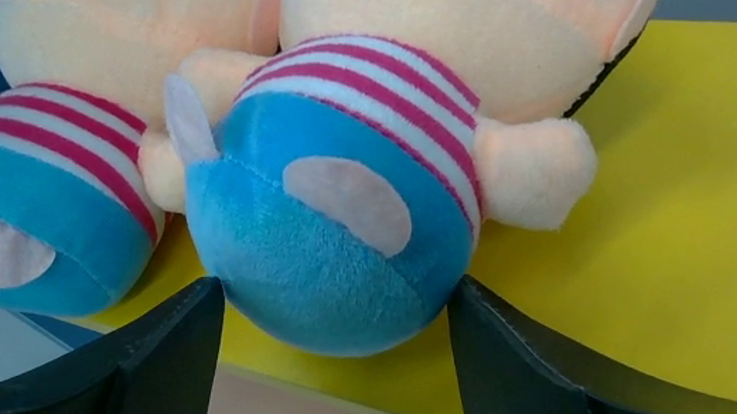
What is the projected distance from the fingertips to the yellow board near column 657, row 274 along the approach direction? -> 19mm
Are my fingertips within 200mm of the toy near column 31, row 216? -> Yes
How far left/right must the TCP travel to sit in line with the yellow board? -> Right by 104mm
